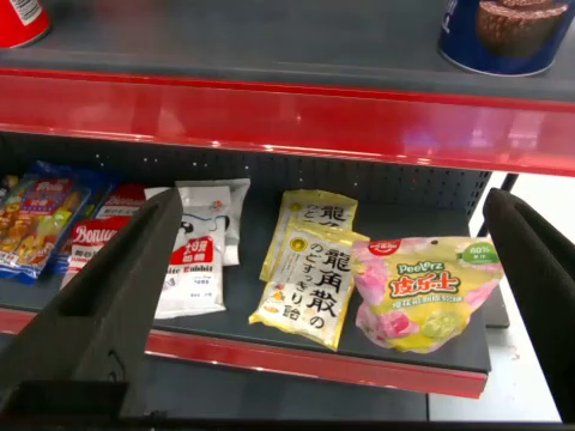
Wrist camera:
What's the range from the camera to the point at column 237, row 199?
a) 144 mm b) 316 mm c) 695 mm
c
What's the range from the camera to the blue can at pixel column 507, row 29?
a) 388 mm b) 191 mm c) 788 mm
b
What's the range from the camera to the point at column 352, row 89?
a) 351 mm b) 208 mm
b
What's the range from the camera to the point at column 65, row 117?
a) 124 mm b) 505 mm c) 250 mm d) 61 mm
c
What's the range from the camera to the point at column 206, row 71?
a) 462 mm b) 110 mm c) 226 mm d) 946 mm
c
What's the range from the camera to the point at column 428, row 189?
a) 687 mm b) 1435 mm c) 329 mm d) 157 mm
a
